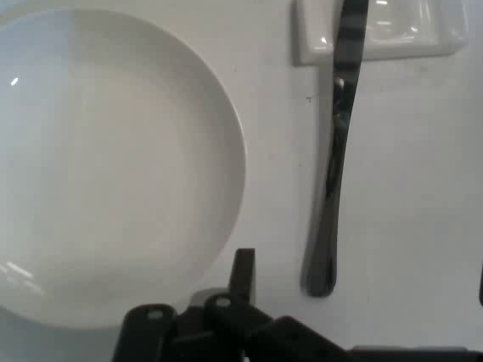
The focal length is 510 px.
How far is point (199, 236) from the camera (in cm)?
29.8
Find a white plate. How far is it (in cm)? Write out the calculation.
Position in the image: (103, 164)
Opposite edges: (122, 15), (122, 314)
Size in pixels = 314 − 15 = 299 px
True size ≈ 16.6 cm
Distance from the camera = focal length × true size ÷ size in pixels = 510 × 16.6 ÷ 299 = 28.3 cm
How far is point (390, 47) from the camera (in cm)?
30.2
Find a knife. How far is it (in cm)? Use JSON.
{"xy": [333, 190], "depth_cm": 30.7}
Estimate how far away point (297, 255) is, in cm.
31.3
